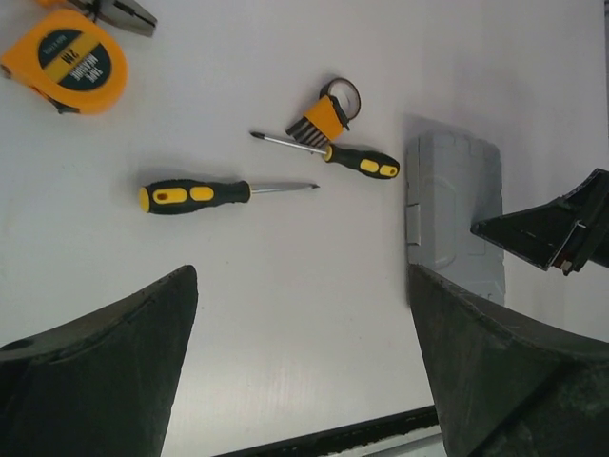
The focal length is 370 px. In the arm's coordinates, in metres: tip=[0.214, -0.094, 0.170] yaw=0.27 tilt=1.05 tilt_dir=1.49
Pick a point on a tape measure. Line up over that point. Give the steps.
Tape measure: pixel (68, 61)
Where the gripper would land: (198, 267)
Error right in the picture ≈ -0.090 m
Error up in the picture ≈ 0.134 m
Picture right, in the arm's axes = (cos(yaw), sin(yaw)) = (cos(0.27), sin(0.27)) = (0.964, 0.267)
Picture up, in the arm's axes = (-sin(yaw), cos(yaw)) = (-0.267, 0.964)
Move = error right × picture right + error up × picture up = -0.090 × (0.964, 0.267) + 0.134 × (-0.267, 0.964) = (-0.123, 0.105) m
Goal = tip + move = (0.214, -0.094) + (-0.123, 0.105) = (0.091, 0.011) m
Distance to move = √((-0.123)² + 0.105²) = 0.162 m
Lined up before moving (within 0.02 m)? 0.162 ≥ 0.02, so no
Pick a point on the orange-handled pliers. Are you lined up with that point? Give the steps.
Orange-handled pliers: pixel (126, 14)
Where the gripper would land: (198, 267)
Error right in the picture ≈ -0.057 m
Error up in the picture ≈ 0.179 m
Picture right, in the arm's axes = (cos(yaw), sin(yaw)) = (cos(0.27), sin(0.27)) = (0.964, 0.267)
Picture up, in the arm's axes = (-sin(yaw), cos(yaw)) = (-0.267, 0.964)
Move = error right × picture right + error up × picture up = -0.057 × (0.964, 0.267) + 0.179 × (-0.267, 0.964) = (-0.103, 0.157) m
Goal = tip + move = (0.214, -0.094) + (-0.103, 0.157) = (0.111, 0.063) m
Distance to move = √((-0.103)² + 0.157²) = 0.188 m
Lined up (within 0.02 m)? 0.188 ≥ 0.02, so no
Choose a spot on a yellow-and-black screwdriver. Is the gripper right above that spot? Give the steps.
Yellow-and-black screwdriver: pixel (373, 164)
Where the gripper would land: (198, 267)
Error right in the picture ≈ 0.160 m
Error up in the picture ≈ 0.096 m
Picture right, in the arm's axes = (cos(yaw), sin(yaw)) = (cos(0.27), sin(0.27)) = (0.964, 0.267)
Picture up, in the arm's axes = (-sin(yaw), cos(yaw)) = (-0.267, 0.964)
Move = error right × picture right + error up × picture up = 0.160 × (0.964, 0.267) + 0.096 × (-0.267, 0.964) = (0.129, 0.135) m
Goal = tip + move = (0.214, -0.094) + (0.129, 0.135) = (0.343, 0.041) m
Distance to move = √(0.129² + 0.135²) = 0.187 m
Lined up (within 0.02 m)? 0.187 ≥ 0.02, so no
